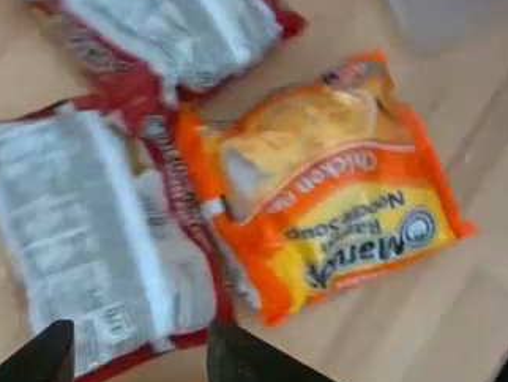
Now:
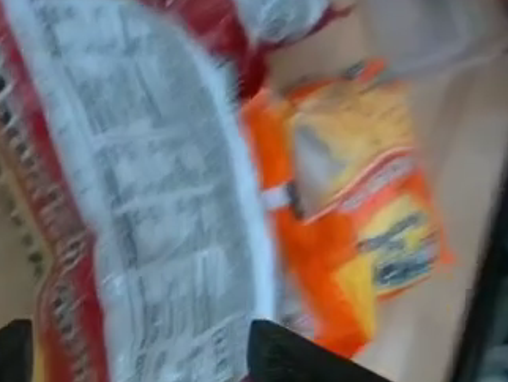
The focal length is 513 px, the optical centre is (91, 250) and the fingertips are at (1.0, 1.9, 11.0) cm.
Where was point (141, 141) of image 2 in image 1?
[43, 207]
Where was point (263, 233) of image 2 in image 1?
[151, 246]
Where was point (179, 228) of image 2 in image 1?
[63, 254]
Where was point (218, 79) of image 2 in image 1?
[114, 149]
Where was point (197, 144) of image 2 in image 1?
[81, 201]
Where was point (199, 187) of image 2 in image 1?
[80, 227]
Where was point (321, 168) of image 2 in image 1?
[248, 181]
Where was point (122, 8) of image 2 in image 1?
[41, 127]
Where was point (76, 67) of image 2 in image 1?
[5, 173]
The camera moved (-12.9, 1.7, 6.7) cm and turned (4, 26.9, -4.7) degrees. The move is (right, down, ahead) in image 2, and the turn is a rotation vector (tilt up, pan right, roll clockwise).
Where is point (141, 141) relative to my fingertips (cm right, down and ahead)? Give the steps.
In image 1: (43, 207)
Lens distortion: small
With the camera's turn undone = (43, 207) rotated by (-4, -26.9, 4.7) degrees = (-228, 224)
Disparity in x = -228 - 141 = -369 px
Pixels from centre = -228 - 91 = -319 px
Depth = (focal length * move right - pixels from centre * move ahead) / disparity = (513 * (-12.9) - (-319) * 6.7) / (-369) = (-6617.7 - (-2137.3)) / (-369) = -4480.4 / (-369) = 12.1 cm
Right of the camera = (x - centre x) * depth / focal length = (141 - 91) * 12.1 / 513 = 1.2 cm
Down from the camera = (y - centre y) * depth / focal length = (141 - 250) * 12.1 / 513 = -2.6 cm
From the fingertips = (right, down, depth) - fingertips = (1.2, -2.6, 12.1) - (1.0, 1.9, 11.0) = (0.2, -4.5, 1.1) cm
Would the fingertips close on that exact spot? no
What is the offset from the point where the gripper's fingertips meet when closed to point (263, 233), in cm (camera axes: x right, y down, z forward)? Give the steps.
In image 1: (151, 246)
Lens distortion: small
With the camera's turn undone = (151, 246) rotated by (-4, -26.9, 4.7) degrees = (-99, 278)
Disparity in x = -99 - 263 = -362 px
Pixels from centre = -99 - 91 = -190 px
Depth = (focal length * move right - pixels from centre * move ahead) / disparity = (513 * (-12.9) - (-190) * 6.7) / (-362) = (-6617.7 - (-1273)) / (-362) = -5344.7 / (-362) = 14.8 cm
Right of the camera = (x - centre x) * depth / focal length = (263 - 91) * 14.8 / 513 = 5.0 cm
Down from the camera = (y - centre y) * depth / focal length = (233 - 250) * 14.8 / 513 = -0.5 cm
From the fingertips = (right, down, depth) - fingertips = (5.0, -0.5, 14.8) - (1.0, 1.9, 11.0) = (4.0, -2.4, 3.8) cm
Would the fingertips close on that exact spot? no
